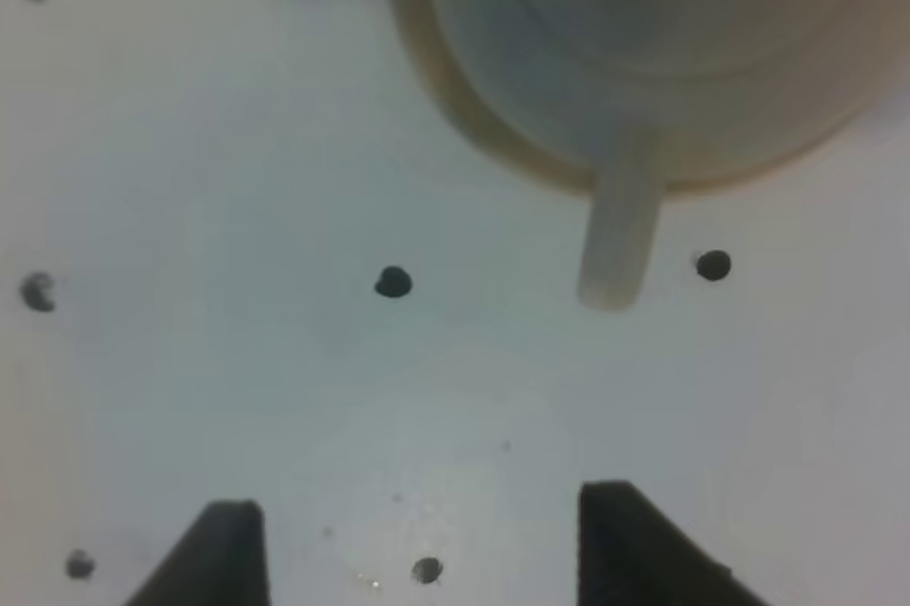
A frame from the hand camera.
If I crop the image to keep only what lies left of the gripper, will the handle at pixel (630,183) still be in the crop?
No.
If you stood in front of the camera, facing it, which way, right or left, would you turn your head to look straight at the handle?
Left.
